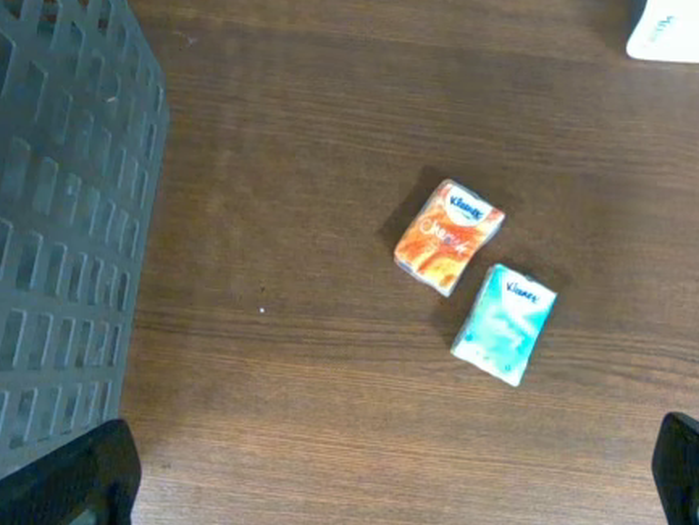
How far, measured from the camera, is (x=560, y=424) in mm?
382

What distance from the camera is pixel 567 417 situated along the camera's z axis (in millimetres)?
383

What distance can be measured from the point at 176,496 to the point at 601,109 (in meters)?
0.457

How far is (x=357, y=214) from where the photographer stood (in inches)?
16.77

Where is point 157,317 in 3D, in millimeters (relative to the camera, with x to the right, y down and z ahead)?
(-147, 42, 420)

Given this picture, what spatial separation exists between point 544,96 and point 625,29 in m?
0.101

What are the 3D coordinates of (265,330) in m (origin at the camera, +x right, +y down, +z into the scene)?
(-0.064, 0.052, 0.412)

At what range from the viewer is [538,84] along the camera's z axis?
438mm

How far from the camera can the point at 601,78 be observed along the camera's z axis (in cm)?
43.6

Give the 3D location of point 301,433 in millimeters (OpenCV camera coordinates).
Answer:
(-35, 127, 395)

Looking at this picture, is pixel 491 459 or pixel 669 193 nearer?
pixel 491 459

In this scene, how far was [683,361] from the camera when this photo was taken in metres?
0.384

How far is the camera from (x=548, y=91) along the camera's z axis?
437 millimetres

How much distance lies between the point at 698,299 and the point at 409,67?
0.307 metres

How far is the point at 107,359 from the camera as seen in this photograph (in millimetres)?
378

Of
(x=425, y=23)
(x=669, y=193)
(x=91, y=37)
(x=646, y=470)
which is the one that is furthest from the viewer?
(x=425, y=23)

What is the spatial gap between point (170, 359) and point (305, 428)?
11.6cm

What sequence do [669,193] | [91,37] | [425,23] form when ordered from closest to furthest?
[91,37]
[669,193]
[425,23]

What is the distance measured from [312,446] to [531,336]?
0.593 ft

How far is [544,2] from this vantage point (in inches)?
17.85

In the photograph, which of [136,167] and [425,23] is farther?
[425,23]

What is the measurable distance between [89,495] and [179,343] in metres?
0.342

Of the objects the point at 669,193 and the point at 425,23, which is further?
the point at 425,23
